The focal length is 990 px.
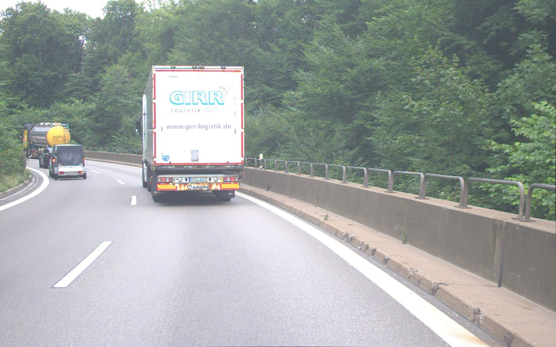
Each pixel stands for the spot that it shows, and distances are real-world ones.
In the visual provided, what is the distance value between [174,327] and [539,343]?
3.09 meters

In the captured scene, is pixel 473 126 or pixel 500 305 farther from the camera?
pixel 473 126

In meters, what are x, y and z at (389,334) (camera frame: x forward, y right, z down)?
(8.34, 0.95, 1.38)

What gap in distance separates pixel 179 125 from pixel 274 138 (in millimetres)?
41935

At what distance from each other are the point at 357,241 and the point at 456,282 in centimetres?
563

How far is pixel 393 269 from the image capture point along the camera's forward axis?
1279 cm

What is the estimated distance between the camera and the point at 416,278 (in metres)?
11.8

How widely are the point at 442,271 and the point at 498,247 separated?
3.67ft

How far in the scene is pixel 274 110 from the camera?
72.8 m

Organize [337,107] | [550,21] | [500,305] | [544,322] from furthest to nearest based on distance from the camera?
[337,107]
[550,21]
[500,305]
[544,322]

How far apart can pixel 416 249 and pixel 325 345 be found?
7.01m

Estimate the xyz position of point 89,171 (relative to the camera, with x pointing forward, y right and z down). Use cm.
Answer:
(5247, -988, 8)

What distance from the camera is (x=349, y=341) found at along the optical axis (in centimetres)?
805

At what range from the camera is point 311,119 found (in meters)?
56.1

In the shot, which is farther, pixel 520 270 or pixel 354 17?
pixel 354 17

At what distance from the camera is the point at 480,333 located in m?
8.40

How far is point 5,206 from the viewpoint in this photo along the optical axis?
90.3ft

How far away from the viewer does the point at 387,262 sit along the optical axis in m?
13.6

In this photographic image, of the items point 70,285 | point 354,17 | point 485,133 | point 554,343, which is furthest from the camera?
point 354,17

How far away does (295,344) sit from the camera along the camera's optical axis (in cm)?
783

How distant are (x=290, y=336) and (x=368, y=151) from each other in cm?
5928

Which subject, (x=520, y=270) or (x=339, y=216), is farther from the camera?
(x=339, y=216)

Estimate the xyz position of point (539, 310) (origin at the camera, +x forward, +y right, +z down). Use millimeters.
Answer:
(9037, 2400, 1274)
